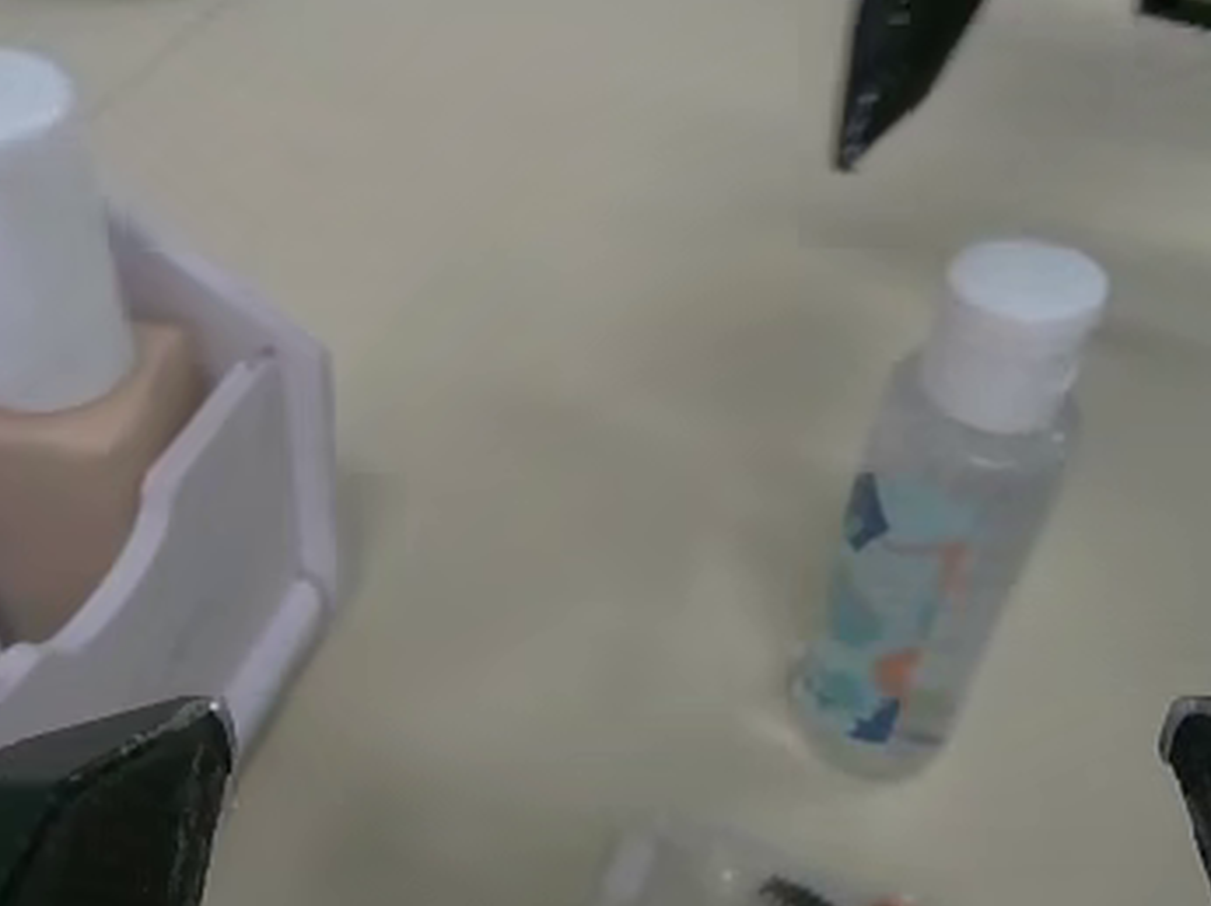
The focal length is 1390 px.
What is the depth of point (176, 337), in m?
0.228
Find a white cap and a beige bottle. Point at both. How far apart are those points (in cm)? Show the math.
White cap: at (1020, 306), depth: about 20.4 cm
Beige bottle: at (64, 397), depth: about 21.3 cm
Difference in the image plane: about 14.5 cm
Depth difference = 21.3 - 20.4 = 0.9 cm
Total distance = sqrt(difference in the image plane^2 + depth difference^2) = sqrt(14.5^2 + 0.9^2) = 14.5 cm
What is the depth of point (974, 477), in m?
0.219
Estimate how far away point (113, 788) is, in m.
0.078
